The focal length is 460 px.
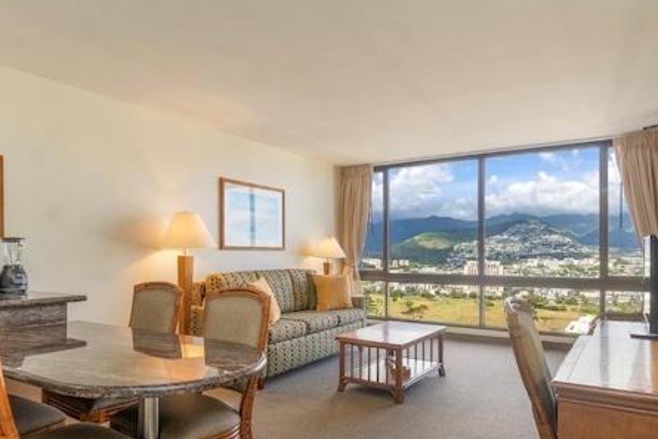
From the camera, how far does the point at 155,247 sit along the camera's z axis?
4.19m

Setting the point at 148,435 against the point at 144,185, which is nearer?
the point at 148,435

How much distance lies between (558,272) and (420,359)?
7.48 feet

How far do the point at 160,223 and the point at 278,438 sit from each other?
233 cm

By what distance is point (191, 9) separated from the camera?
2494mm

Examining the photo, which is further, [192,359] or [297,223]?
[297,223]

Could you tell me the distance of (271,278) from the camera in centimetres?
516

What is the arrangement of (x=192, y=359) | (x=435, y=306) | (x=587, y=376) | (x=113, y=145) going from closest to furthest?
(x=587, y=376) < (x=192, y=359) < (x=113, y=145) < (x=435, y=306)

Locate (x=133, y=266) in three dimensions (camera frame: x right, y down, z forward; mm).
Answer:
(-1716, 420, 3988)

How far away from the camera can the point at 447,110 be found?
14.0 feet

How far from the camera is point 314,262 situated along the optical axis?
648 centimetres

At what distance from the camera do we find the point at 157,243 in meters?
4.21

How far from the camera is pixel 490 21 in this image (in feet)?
8.71

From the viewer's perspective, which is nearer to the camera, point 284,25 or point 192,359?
point 192,359

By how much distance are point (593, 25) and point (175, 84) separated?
281 centimetres

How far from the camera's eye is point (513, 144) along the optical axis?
18.5ft

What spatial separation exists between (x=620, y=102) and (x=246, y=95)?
3.20 metres

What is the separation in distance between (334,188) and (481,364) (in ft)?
11.0

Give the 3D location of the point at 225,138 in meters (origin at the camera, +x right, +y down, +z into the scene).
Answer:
(-1.13, -0.87, 5.06)

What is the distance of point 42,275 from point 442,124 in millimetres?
3818

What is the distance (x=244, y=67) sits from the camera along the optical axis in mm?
3268

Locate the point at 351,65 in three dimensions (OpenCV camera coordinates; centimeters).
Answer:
(15, -105, 326)

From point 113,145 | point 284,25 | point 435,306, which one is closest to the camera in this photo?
point 284,25
